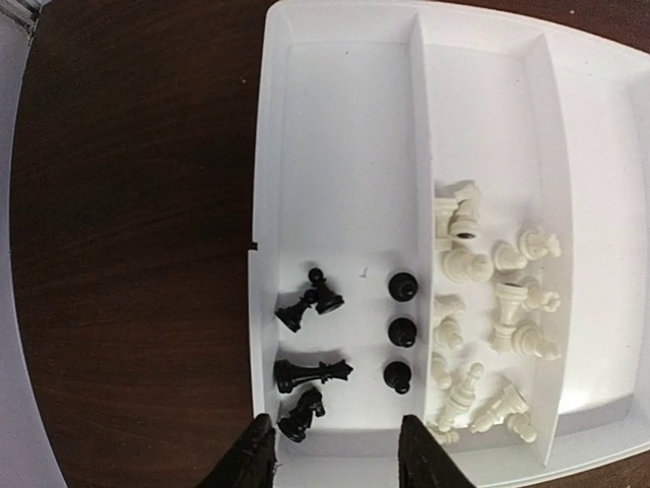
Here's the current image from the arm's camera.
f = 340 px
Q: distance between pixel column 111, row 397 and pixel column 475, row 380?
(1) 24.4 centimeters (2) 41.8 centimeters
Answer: 1
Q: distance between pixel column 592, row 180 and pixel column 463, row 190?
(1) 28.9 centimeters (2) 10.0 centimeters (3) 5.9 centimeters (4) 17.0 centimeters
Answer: 2
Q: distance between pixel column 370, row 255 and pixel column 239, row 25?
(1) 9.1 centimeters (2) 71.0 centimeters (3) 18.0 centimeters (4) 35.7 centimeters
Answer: 3
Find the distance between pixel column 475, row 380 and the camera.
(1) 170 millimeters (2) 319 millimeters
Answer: 1
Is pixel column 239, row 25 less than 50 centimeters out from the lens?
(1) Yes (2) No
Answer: 1
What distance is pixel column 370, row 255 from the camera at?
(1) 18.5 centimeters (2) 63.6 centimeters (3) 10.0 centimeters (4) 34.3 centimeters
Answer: 1
